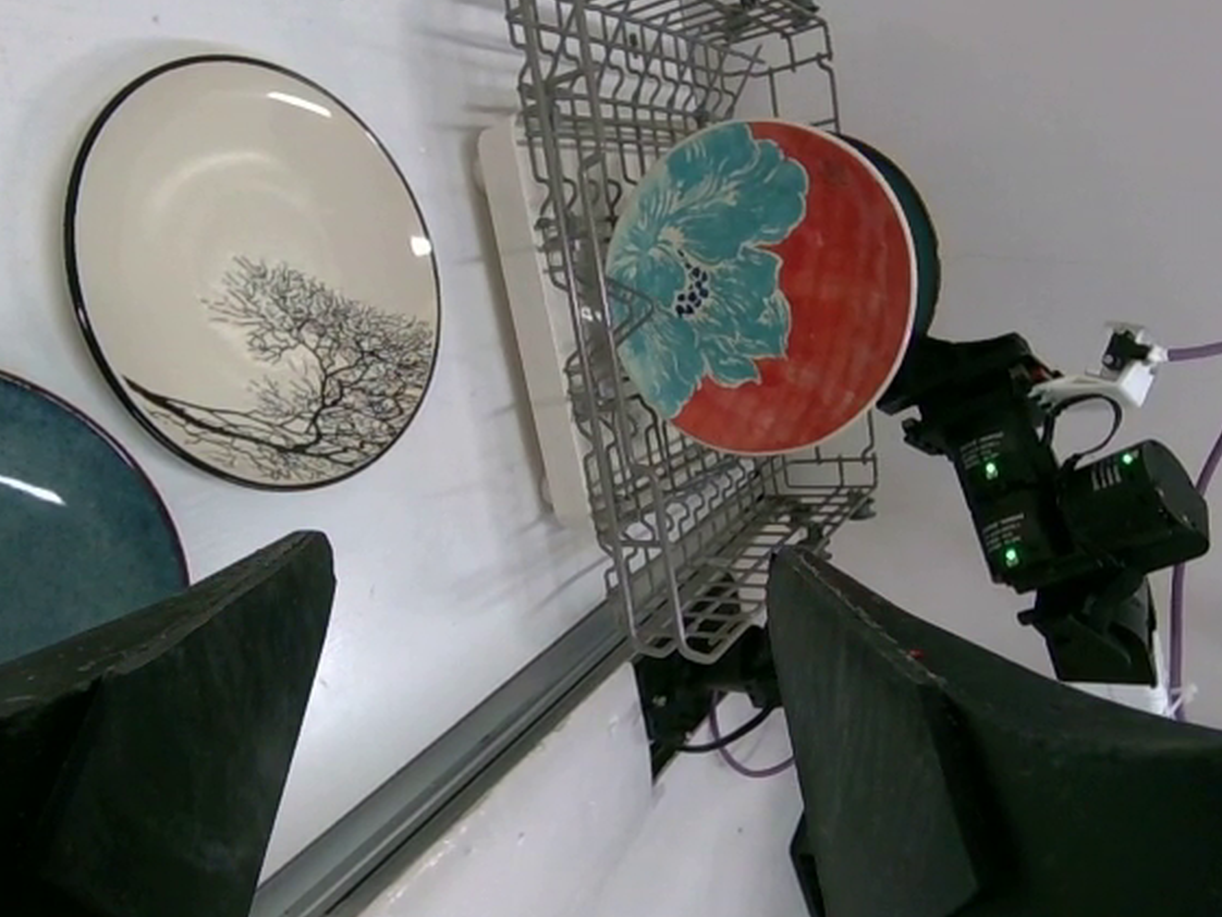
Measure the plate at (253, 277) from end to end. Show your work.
Actual size ≈ 20.9 cm
Edge pixels: (152, 73), (352, 473)
Size in pixels = √((352 − 152)² + (473 − 73)²) = 447 px
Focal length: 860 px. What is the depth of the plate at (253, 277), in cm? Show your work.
Distance = focal length × actual size ÷ size in pixels = 860 × 20.9 ÷ 447 = 40.2 cm
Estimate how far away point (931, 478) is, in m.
0.931
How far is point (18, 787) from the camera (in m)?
0.067
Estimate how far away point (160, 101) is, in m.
0.386
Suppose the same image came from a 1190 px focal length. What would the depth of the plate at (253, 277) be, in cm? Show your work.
Distance = focal length × actual size ÷ size in pixels = 1190 × 20.9 ÷ 447 = 55.6 cm
